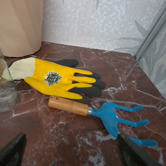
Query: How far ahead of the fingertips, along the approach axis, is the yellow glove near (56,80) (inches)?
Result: That'd be 5.7 inches.
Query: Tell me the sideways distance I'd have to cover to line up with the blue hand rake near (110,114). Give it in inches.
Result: Approximately 3.2 inches right.
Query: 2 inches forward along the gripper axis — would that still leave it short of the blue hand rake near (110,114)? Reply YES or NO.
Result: YES
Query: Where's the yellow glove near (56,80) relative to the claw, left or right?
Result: Left, I think.
